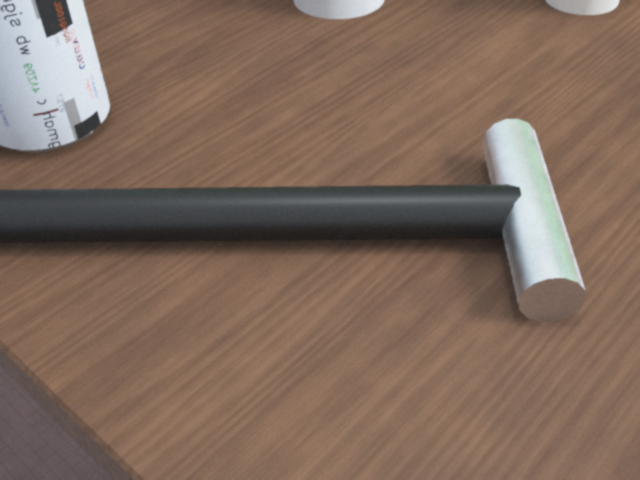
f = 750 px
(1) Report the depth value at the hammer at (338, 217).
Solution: 33.6 cm
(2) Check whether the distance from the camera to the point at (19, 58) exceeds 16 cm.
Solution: Yes
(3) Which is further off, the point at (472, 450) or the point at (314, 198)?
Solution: The point at (314, 198)
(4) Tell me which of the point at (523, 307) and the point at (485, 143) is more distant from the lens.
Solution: The point at (485, 143)
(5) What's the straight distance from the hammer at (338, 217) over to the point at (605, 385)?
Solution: 13.0 cm
